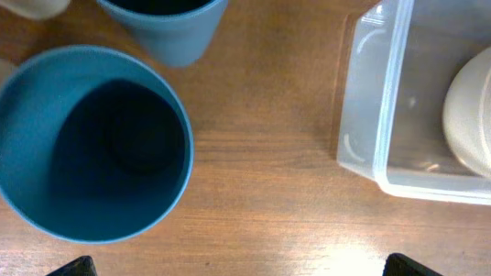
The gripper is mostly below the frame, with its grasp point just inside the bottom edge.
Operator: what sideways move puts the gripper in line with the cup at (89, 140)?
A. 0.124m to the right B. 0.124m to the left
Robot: B. 0.124m to the left
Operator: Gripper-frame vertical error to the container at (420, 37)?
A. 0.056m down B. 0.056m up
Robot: B. 0.056m up
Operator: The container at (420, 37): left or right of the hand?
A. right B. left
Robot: A. right
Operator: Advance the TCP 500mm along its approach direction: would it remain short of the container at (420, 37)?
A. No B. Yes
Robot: A. No
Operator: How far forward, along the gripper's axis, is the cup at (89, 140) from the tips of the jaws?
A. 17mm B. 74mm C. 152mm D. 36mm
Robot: C. 152mm
